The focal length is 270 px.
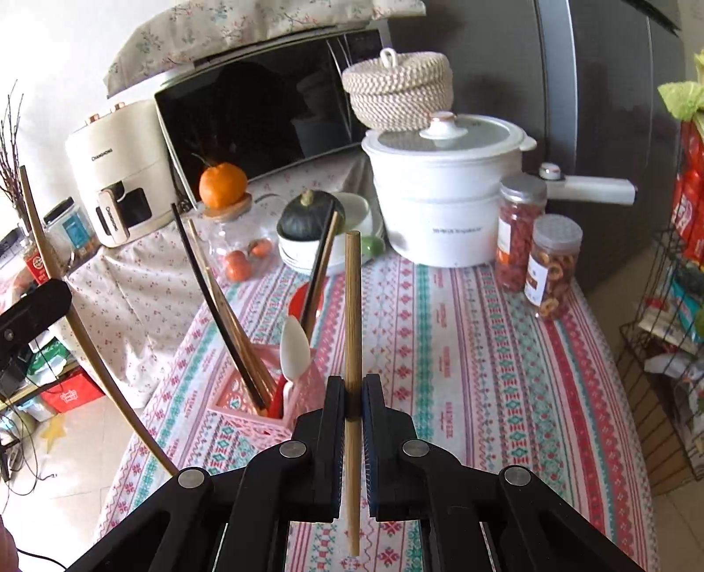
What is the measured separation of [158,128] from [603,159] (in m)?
0.968

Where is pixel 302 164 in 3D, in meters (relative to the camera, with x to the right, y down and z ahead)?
(-0.113, -0.287, 0.664)

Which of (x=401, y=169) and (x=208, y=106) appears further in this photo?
(x=208, y=106)

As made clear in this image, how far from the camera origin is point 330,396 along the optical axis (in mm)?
105

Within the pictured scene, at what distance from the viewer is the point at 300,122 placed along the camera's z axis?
22.73 inches

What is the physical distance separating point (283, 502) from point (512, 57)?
715 millimetres

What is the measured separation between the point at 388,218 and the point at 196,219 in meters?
0.436

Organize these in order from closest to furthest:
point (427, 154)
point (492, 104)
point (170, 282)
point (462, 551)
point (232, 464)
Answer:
point (462, 551), point (232, 464), point (427, 154), point (492, 104), point (170, 282)

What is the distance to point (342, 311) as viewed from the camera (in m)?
0.452

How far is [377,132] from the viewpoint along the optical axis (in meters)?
0.467

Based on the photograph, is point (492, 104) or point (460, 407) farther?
point (492, 104)

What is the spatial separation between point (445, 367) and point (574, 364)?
158 mm

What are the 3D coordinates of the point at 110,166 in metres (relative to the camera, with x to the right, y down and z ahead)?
(-0.507, -0.269, 0.494)

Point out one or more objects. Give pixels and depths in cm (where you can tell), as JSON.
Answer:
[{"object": "pink basket", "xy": [247, 407]}, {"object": "table", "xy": [484, 352], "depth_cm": 35.3}, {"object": "white spoon", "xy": [295, 348], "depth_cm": 23.2}]

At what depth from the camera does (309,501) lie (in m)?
0.065

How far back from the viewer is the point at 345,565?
0.209 metres

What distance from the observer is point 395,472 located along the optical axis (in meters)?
0.074

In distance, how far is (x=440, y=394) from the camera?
327 mm
